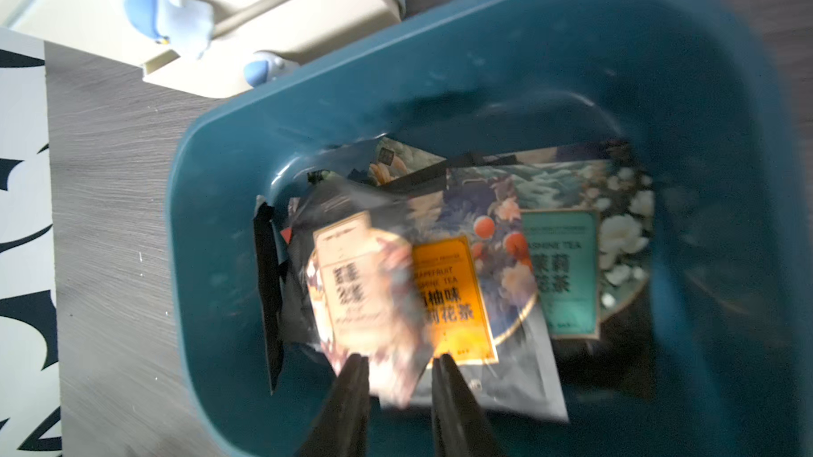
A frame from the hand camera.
**Question:** Which way and how far, horizontally and vertically, to line the fingers up with the orange label at x=446, y=279? Give it in cm. Reply in plain English.
**Answer:** For the TCP to aim directly at the orange label at x=446, y=279, the required in-plane correction is 1.4 cm to the right and 0.7 cm up.

**Question:** How far does the hand need to go straight ahead to be even with the orange label at x=446, y=279? Give it in cm. Reply in plain English.
**Answer:** In the gripper's forward direction, the gap from the tips to the orange label at x=446, y=279 measures 3.1 cm.

